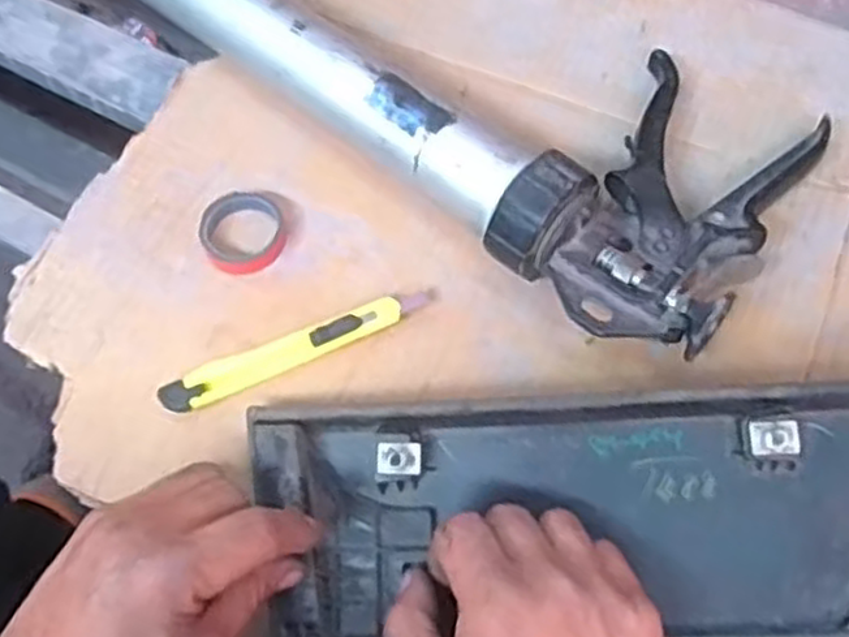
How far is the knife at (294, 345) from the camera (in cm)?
45.5
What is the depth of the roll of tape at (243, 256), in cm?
48.8
